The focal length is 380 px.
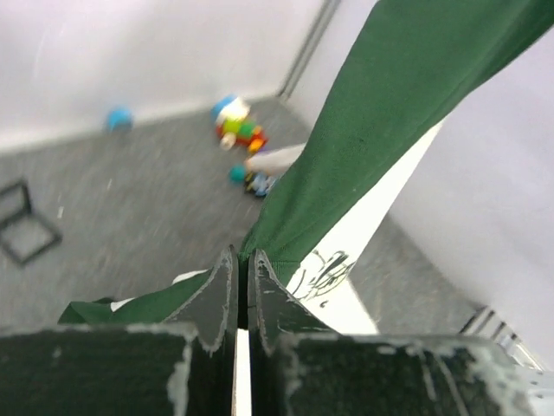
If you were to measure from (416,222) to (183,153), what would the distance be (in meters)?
0.559

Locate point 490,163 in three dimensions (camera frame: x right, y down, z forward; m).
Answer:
(0.413, -0.087, 0.755)

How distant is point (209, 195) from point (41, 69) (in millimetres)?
349

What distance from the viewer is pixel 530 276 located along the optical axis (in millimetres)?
769

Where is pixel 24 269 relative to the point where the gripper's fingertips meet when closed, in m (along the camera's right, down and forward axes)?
(-0.350, 0.069, 0.360)

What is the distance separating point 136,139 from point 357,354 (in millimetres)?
774

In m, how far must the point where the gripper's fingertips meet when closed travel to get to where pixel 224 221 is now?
0.560

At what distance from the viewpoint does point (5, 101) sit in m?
0.568

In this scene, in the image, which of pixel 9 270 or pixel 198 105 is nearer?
pixel 9 270

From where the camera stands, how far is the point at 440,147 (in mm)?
811

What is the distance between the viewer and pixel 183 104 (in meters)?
0.831

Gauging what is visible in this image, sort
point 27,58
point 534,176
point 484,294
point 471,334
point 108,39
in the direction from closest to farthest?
point 27,58 → point 108,39 → point 534,176 → point 471,334 → point 484,294

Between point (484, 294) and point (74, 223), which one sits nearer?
point (74, 223)

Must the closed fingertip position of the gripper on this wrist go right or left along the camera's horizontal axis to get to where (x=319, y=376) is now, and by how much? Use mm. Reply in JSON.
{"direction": "right", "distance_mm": 16}

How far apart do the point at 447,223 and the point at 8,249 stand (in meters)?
0.837

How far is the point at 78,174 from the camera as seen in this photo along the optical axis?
63.2cm

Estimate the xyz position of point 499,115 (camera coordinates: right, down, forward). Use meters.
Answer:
(0.411, -0.171, 0.719)

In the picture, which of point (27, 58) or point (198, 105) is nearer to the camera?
point (27, 58)

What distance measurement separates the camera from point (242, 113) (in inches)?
33.94

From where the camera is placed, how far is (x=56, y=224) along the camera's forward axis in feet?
1.855

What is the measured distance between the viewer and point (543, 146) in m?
0.689

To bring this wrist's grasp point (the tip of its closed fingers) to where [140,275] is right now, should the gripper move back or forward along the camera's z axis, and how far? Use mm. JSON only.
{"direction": "forward", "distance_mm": 425}

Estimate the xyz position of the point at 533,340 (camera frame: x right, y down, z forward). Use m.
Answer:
(0.526, 0.272, 0.803)

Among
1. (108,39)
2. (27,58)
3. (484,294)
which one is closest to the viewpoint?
(27,58)

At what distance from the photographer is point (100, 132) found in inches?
27.86

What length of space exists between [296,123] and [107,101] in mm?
470

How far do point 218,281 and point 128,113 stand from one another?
0.733 meters
